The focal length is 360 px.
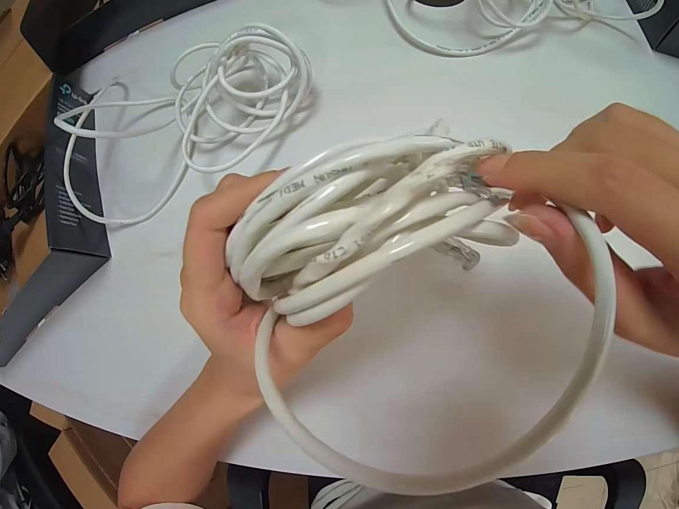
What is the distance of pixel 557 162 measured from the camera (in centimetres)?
7.9

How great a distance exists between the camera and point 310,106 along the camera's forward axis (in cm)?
27.9

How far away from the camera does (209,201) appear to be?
0.121m

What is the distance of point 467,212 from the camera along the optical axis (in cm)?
10.4

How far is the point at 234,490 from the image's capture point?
0.391m

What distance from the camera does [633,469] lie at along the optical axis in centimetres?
30.3
